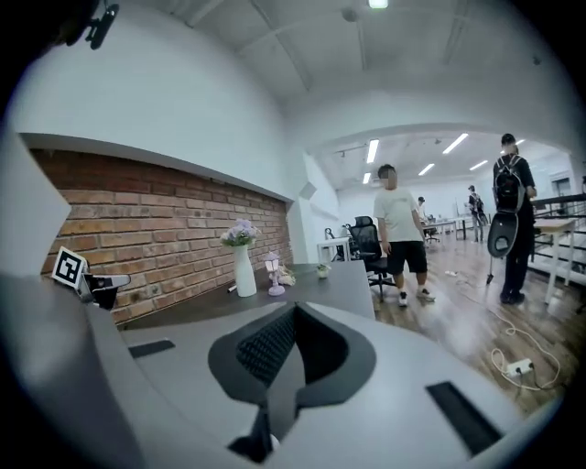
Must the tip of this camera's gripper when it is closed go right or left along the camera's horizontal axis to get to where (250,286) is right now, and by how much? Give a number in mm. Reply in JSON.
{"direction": "left", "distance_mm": 203}

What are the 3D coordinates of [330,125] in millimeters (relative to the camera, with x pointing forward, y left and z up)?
(1486, -443, 1426)

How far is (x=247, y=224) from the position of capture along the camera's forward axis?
21.70 inches

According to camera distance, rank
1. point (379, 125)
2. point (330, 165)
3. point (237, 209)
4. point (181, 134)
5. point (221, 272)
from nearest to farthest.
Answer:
point (181, 134), point (221, 272), point (237, 209), point (379, 125), point (330, 165)

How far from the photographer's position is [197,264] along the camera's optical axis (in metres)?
0.652

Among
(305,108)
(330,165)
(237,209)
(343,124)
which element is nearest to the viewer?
(237,209)

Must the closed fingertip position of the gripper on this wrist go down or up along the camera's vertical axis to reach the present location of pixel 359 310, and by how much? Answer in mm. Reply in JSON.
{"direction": "down", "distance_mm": 171}

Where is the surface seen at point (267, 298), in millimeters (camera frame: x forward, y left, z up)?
(550, 119, -268)

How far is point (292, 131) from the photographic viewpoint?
1.670 meters

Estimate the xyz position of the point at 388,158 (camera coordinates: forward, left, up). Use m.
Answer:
(3.476, -2.861, 2.351)

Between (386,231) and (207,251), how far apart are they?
1626mm

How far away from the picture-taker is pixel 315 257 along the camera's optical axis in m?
1.845

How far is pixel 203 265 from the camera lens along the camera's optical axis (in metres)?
0.688

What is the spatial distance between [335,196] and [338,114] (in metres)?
3.949

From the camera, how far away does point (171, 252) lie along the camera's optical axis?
0.535m

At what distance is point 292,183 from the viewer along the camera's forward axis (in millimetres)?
1659

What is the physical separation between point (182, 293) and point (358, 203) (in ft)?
18.262

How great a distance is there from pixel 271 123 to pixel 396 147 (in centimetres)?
359.2

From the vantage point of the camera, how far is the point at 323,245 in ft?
9.032

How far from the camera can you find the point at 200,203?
71.5 cm

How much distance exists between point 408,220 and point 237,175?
1625mm

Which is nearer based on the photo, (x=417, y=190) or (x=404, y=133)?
(x=404, y=133)

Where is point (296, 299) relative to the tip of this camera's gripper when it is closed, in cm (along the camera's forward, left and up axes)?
(40.0, -0.8, -19.9)

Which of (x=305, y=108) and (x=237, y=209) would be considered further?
(x=305, y=108)

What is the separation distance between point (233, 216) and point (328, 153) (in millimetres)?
3174

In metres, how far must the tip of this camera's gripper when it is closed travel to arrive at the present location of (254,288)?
0.579
